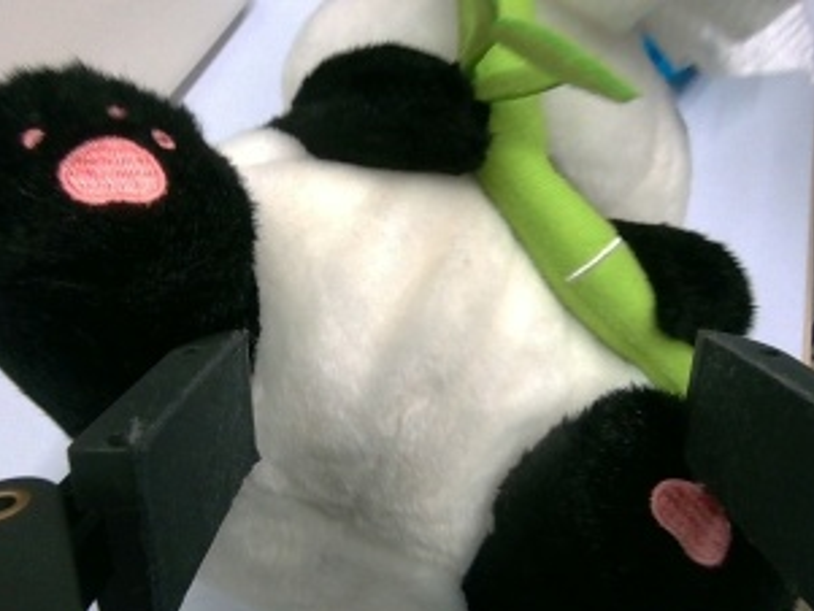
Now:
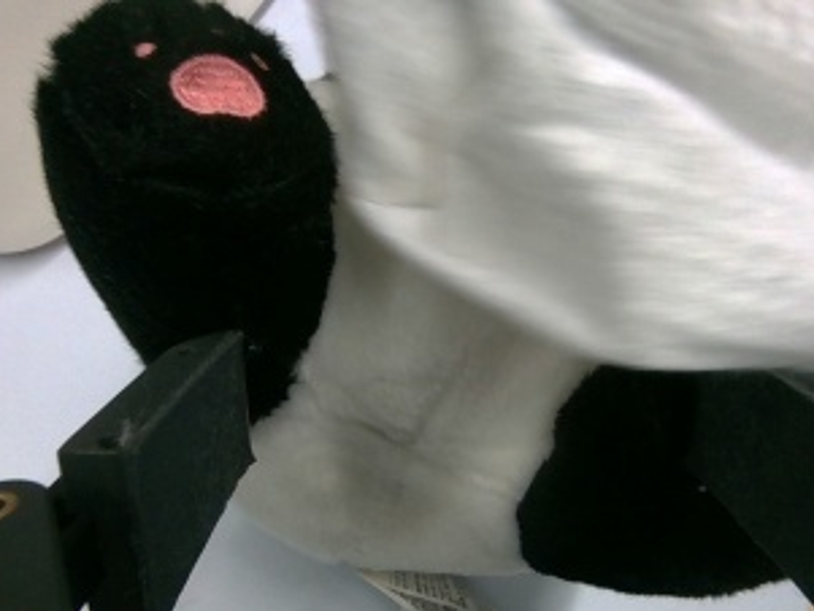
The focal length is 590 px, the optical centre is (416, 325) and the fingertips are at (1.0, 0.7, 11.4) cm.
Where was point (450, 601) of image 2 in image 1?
out of view
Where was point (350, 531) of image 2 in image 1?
[296, 599]
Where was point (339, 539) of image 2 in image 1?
[286, 606]
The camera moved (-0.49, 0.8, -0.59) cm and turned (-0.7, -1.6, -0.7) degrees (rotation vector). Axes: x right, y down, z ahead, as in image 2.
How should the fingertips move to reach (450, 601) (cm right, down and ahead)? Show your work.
Same point in image 1: out of view, so can't triangulate
Estimated depth ≈ 17.7 cm
Right of the camera = (x - centre x) · depth / focal length = (450 - 416) · 17.7 / 590 = 1.0 cm
Down from the camera = (y - centre y) · depth / focal length = (601 - 325) · 17.7 / 590 = 8.3 cm
From the fingertips = (right, down, depth) - fingertips = (1.0, 8.3, 17.7) - (1.0, 0.7, 11.4) = (0.0, 7.6, 6.3) cm
Between the fingers? no
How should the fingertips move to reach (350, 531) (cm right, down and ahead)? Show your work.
Same point in image 1: (296, 599)
Lens distortion: small
Without the rotation = (296, 599) rotated by (0.7, 1.6, 0.7) degrees = (310, 587)
Disparity in y = 587 - 531 = 56 px
Pixels from centre = 587 - 325 = 262 px
Depth = (focal length · move down - pixels from centre · move ahead) / disparity = (590 · 0.8 - 262 · (-0.59)) / 56 = (472 - (-154.58)) / 56 = 626.58 / 56 = 11.2 cm
Right of the camera = (x - centre x) · depth / focal length = (350 - 416) · 11.2 / 590 = -1.3 cm
Down from the camera = (y - centre y) · depth / focal length = (531 - 325) · 11.2 / 590 = 3.9 cm
From the fingertips = (right, down, depth) - fingertips = (-1.3, 3.9, 11.2) - (1.0, 0.7, 11.4) = (-2.3, 3.2, -0.2) cm
Between the fingers? no
